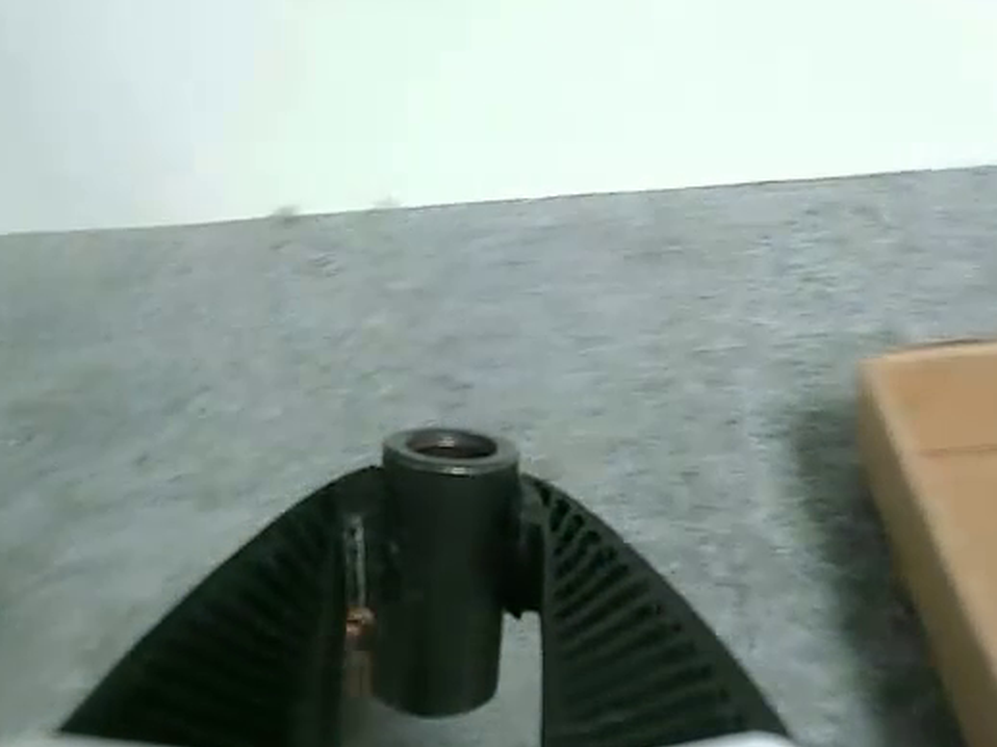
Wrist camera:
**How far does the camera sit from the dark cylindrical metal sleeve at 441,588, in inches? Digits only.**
4.6

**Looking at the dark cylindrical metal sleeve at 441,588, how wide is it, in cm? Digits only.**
1.5

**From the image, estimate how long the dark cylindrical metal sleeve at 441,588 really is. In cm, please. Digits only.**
3.9

